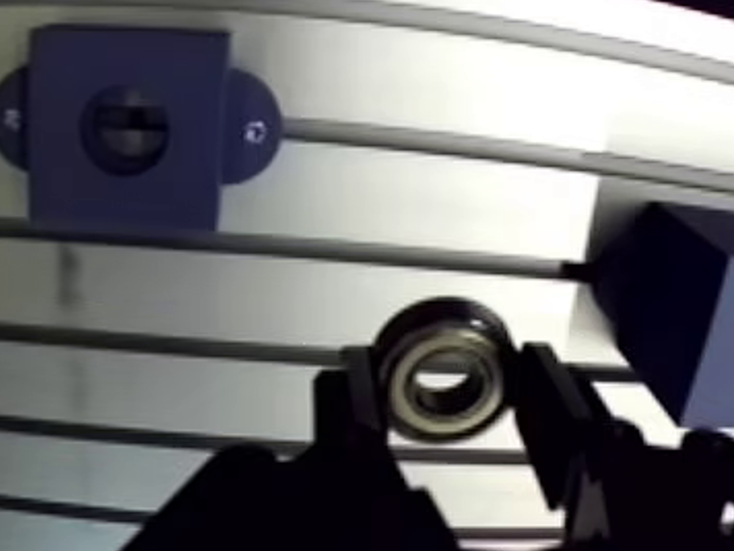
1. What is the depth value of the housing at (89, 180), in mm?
Around 284 millimetres
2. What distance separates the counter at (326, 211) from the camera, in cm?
Around 32.6 centimetres
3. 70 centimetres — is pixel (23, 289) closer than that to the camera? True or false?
True
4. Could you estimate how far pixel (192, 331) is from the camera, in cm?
Around 33.9 centimetres
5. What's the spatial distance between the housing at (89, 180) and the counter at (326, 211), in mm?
Around 97 millimetres
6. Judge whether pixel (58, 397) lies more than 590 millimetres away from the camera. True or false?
False
